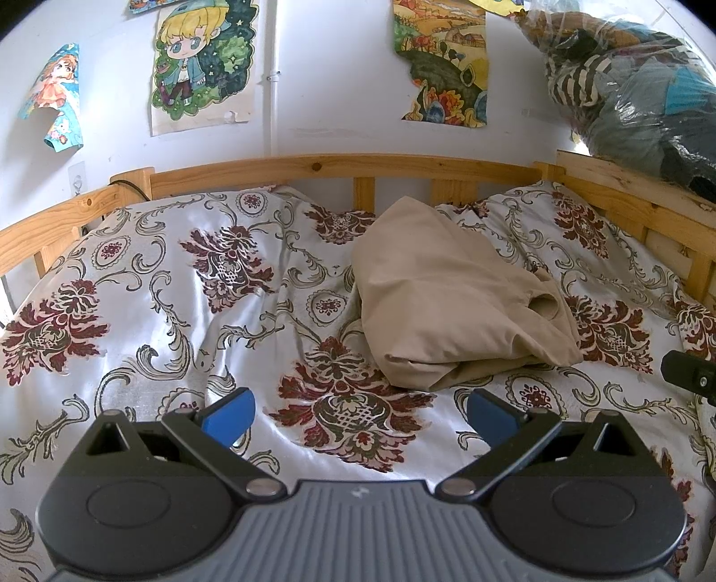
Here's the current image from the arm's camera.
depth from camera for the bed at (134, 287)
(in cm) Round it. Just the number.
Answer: 36
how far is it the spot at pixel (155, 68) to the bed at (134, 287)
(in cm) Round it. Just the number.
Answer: 61
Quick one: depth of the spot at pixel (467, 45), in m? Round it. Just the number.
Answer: 0.63
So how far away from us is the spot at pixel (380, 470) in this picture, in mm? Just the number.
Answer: 253
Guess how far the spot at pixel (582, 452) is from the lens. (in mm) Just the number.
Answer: 62
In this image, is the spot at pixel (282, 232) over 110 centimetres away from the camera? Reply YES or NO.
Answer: NO.
